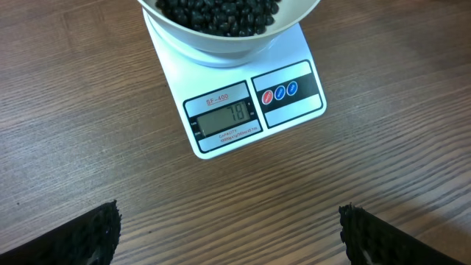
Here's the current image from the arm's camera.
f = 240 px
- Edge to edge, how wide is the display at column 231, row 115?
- 0.8 in
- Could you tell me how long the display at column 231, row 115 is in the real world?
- 2.0 in
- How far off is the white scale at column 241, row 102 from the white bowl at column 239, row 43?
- 3.1 in
